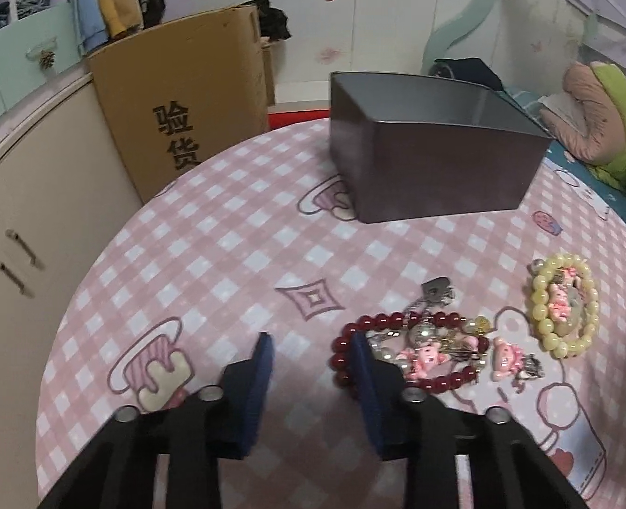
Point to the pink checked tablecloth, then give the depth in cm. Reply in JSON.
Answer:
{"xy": [230, 254], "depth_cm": 16.3}

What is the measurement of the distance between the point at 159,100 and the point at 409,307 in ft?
2.61

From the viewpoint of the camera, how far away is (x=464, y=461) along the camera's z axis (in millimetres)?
89

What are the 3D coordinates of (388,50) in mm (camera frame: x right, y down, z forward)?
(374, -1026, 1151)

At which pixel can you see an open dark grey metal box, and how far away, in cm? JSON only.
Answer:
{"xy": [434, 170], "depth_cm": 15.0}

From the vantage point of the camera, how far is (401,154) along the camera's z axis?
139mm

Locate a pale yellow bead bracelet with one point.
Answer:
(564, 310)

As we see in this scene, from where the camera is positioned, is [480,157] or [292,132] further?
[292,132]

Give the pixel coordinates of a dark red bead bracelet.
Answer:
(442, 383)

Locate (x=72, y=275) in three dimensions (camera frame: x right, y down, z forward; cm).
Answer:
(-59.5, 4.1, 52.9)

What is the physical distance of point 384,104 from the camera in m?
0.21

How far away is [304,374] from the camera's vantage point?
0.12 m

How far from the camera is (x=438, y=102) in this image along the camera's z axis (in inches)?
8.15

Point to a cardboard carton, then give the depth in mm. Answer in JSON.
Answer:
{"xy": [183, 100], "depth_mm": 631}

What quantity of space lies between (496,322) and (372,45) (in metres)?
1.48

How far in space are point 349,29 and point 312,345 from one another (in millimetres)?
1469

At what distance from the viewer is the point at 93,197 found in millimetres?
621

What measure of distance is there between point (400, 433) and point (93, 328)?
168 mm

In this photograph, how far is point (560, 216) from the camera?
18.6 cm

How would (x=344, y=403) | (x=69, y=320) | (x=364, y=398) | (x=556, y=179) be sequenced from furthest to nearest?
(x=556, y=179), (x=69, y=320), (x=344, y=403), (x=364, y=398)

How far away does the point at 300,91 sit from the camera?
3.830 feet

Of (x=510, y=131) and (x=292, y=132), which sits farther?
(x=292, y=132)
